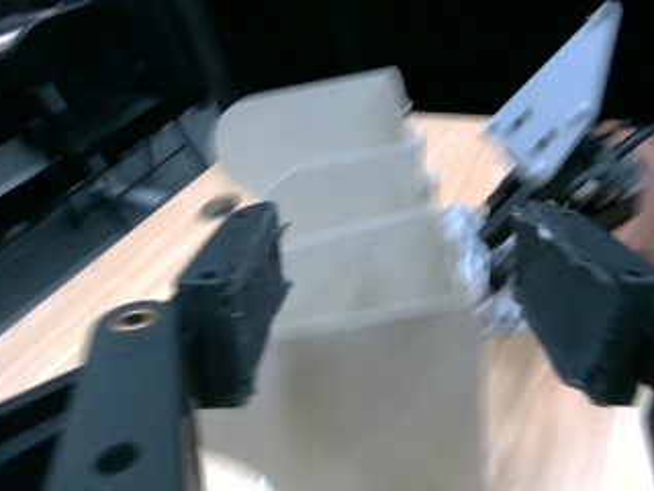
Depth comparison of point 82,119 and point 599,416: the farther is point 82,119.
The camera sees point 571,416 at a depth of 257 millimetres.
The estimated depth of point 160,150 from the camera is 2307 millimetres.
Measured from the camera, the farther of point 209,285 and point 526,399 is point 526,399.
